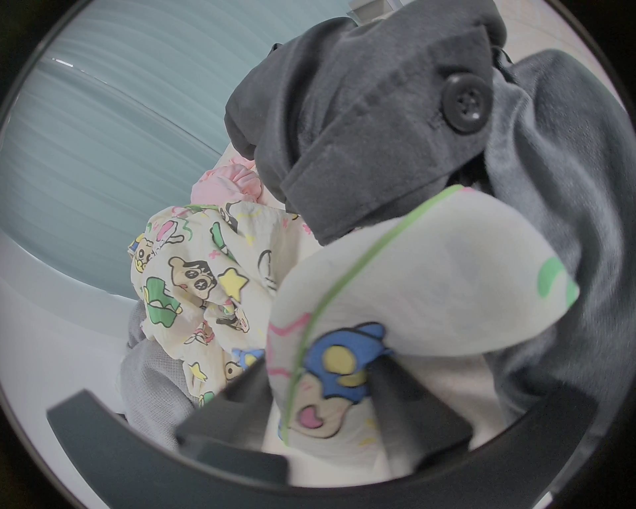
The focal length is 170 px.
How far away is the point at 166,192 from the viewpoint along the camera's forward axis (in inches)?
36.57

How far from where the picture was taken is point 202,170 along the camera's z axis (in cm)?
96.0

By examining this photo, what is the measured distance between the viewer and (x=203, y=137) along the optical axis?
0.832 m

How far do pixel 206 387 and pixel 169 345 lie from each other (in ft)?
0.191

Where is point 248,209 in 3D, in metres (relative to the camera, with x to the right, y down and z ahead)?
(-0.045, -0.029, 0.105)

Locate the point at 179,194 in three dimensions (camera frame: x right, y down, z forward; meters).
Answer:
(-1.003, -0.433, 0.988)

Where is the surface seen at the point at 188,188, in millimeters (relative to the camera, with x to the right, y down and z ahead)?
(-919, -473, 993)

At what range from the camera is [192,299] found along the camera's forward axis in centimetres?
11.9

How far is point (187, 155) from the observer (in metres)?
0.845

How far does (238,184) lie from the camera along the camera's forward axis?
168 millimetres

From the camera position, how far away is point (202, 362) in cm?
10.4

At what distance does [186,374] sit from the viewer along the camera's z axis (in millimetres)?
122

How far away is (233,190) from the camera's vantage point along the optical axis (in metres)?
0.160

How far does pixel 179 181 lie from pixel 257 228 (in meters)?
1.331
